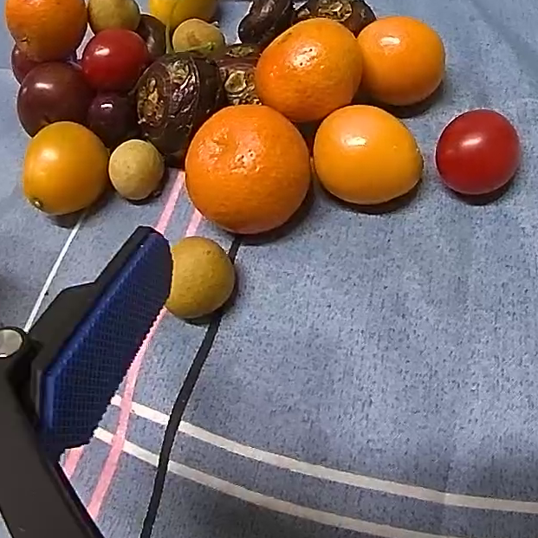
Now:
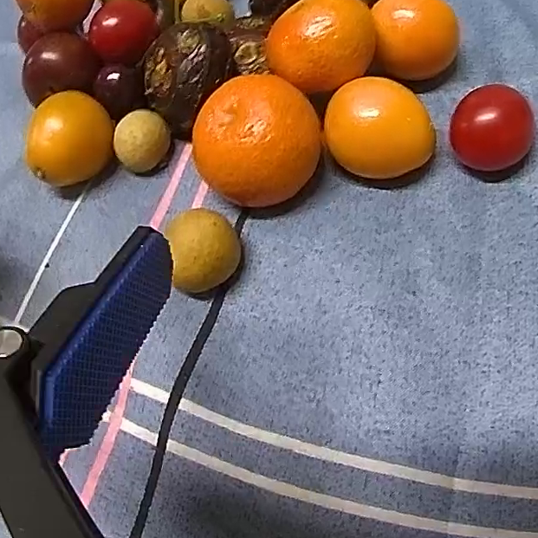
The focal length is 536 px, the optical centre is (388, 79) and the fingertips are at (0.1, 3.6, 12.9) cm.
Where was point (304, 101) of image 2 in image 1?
[293, 131]
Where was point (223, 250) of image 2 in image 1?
[217, 277]
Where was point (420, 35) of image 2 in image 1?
[406, 62]
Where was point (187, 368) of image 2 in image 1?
[185, 392]
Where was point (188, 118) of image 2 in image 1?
[180, 147]
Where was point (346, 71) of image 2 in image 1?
[333, 100]
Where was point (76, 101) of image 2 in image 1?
[71, 132]
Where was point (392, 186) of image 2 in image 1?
[381, 212]
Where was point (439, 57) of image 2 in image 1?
[425, 83]
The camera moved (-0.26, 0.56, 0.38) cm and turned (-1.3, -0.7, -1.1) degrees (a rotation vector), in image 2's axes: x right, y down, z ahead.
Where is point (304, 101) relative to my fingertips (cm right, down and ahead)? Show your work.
In image 1: (293, 131)
Lens distortion: small
Without the rotation = (293, 131) rotated by (1.3, 0.7, 1.1) degrees = (299, 117)
Disparity in y = 117 - 101 = 16 px
Pixels from centre = 117 - 79 = 38 px
Depth = (focal length * move down - pixels from centre * move ahead) / disparity = (536 * 0.56 - 38 * 0.38) / 16 = (300.16 - 14.44) / 16 = 285.72 / 16 = 17.9 cm
Right of the camera = (x - centre x) * depth / focal length = (304 - 388) * 17.9 / 536 = -2.8 cm
Down from the camera = (y - centre y) * depth / focal length = (101 - 79) * 17.9 / 536 = 0.7 cm
From the fingertips = (right, down, depth) - fingertips = (-2.8, 0.7, 17.9) - (0.1, 3.6, 12.9) = (-2.9, -2.9, 5.0) cm
Between the fingers? no
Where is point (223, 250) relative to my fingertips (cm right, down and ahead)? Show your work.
In image 1: (217, 277)
Lens distortion: too large to triangulate
Estimated depth ~ 15.3 cm
Right of the camera ~ -5.1 cm
Down from the camera ~ 5.2 cm
From the fingertips = (right, down, depth) - fingertips = (-5.1, 5.2, 15.3) - (0.1, 3.6, 12.9) = (-5.2, 1.6, 2.4) cm
Between the fingers? no
